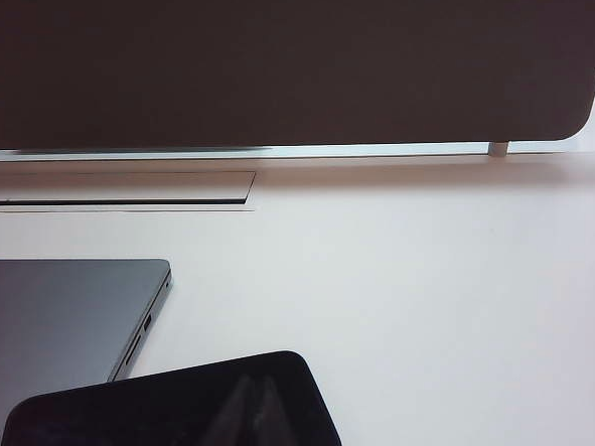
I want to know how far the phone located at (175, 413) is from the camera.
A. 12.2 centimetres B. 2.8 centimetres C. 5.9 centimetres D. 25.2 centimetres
D. 25.2 centimetres
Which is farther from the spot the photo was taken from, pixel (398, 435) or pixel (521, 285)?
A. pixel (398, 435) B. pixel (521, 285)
B. pixel (521, 285)
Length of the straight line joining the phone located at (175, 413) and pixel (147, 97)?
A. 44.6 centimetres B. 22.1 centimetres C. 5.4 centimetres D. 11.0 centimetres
A. 44.6 centimetres
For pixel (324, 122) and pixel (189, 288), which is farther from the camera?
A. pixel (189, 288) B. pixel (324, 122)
B. pixel (324, 122)
